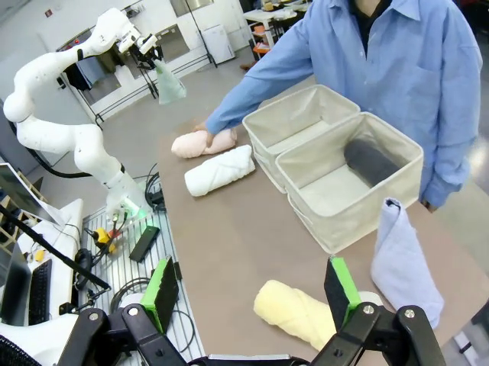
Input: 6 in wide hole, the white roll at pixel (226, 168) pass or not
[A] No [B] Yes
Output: [B] Yes
